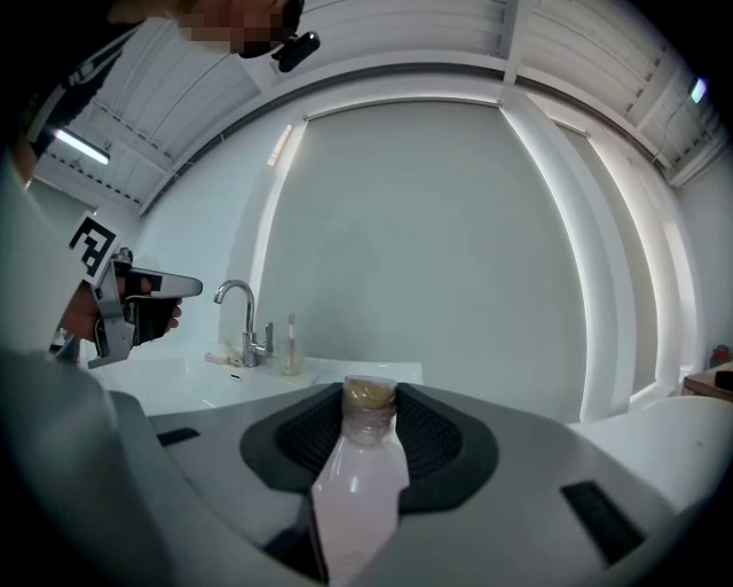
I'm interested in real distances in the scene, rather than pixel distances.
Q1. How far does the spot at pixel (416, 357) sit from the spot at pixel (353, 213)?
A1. ~65.1 centimeters

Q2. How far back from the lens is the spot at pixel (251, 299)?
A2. ~48.2 centimeters

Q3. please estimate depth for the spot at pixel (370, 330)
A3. ~62.4 centimeters

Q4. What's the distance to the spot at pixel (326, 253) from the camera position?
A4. ~72.9 centimeters

